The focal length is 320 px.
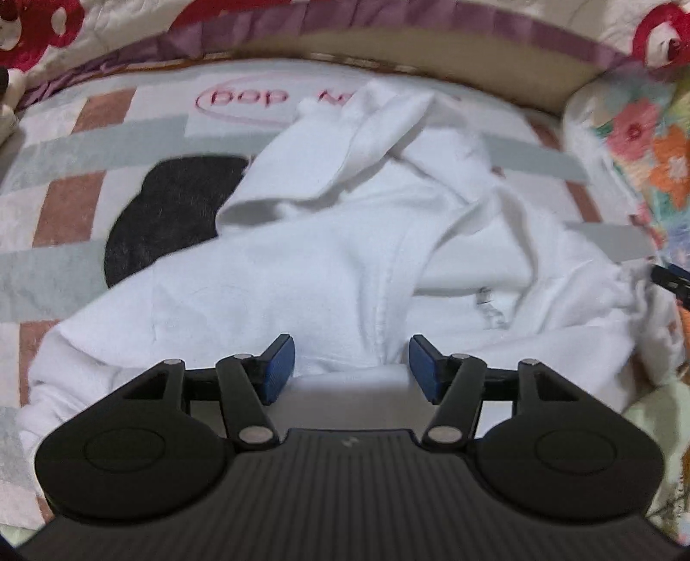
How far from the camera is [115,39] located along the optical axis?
23.3cm

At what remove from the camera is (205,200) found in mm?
233

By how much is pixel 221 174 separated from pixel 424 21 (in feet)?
1.018

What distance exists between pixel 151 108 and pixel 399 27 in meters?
0.305

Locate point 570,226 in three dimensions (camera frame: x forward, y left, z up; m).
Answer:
(0.341, -0.282, 0.051)

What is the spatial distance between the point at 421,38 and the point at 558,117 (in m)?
0.344

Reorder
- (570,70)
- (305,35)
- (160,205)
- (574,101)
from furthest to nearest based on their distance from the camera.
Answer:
(574,101)
(570,70)
(305,35)
(160,205)

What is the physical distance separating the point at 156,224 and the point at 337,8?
0.307 meters

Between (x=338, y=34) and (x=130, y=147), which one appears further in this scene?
(x=338, y=34)

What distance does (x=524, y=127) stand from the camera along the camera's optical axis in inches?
16.40

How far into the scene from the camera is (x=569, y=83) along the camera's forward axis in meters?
0.411

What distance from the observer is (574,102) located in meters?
0.438

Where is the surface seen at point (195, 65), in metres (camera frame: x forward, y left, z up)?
(0.298, 0.181, 0.238)

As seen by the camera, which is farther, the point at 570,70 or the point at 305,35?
the point at 570,70

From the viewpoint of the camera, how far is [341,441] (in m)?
0.059

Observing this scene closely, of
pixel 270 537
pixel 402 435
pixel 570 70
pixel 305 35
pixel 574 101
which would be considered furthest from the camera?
pixel 574 101

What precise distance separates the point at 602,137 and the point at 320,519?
74.3 centimetres

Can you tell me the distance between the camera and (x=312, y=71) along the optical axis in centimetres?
33.5

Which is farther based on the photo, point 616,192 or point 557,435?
point 616,192

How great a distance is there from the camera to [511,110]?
1.401 feet

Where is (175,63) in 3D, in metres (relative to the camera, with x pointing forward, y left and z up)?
(0.293, 0.210, 0.245)

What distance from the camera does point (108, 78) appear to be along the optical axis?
263 millimetres

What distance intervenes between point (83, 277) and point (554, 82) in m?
0.686
